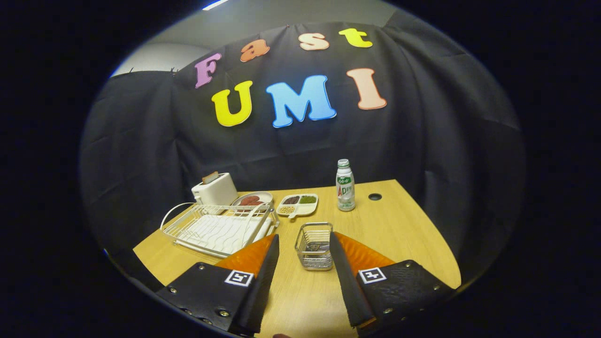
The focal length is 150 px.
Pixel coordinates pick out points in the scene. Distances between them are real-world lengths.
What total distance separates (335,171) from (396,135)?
422mm

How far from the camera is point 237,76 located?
700mm

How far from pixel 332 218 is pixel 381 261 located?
0.432 metres

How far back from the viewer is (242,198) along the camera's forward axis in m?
0.720

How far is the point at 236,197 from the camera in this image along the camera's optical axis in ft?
2.501

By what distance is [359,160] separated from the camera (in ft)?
2.605

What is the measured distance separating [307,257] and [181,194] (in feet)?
3.606

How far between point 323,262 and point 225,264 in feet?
0.840

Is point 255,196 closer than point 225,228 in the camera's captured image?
No

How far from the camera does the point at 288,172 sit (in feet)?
2.865

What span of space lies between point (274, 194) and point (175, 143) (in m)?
0.930

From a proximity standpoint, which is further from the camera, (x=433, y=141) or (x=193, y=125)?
(x=193, y=125)

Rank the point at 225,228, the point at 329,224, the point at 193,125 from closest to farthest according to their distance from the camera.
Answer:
the point at 329,224 → the point at 225,228 → the point at 193,125

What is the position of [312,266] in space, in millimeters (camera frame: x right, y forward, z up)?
(16, 283, -232)

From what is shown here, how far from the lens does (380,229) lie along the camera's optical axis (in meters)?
0.386

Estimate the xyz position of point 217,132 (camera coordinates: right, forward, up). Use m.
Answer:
(-0.556, 0.831, 0.311)

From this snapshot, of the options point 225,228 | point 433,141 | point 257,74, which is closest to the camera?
point 225,228

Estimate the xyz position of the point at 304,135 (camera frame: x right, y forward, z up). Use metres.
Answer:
(-0.006, 0.794, 0.240)

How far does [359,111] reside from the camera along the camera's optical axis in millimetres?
707

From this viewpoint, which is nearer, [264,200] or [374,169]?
[264,200]

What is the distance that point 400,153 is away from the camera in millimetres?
732

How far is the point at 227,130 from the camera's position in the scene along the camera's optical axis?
82.3 centimetres

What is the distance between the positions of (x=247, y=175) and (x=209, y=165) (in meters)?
0.302
